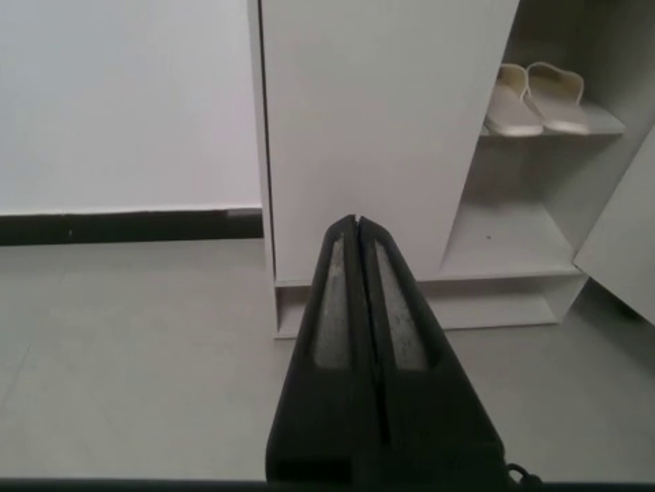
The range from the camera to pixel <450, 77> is 44.6 centimeters.
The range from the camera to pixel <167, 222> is 83.5 centimeters.
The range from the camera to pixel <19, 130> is 70.4 centimeters.
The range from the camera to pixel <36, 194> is 78.1 centimeters.
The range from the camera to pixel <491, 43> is 42.9 centimeters.
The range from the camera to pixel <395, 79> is 44.0 centimeters.
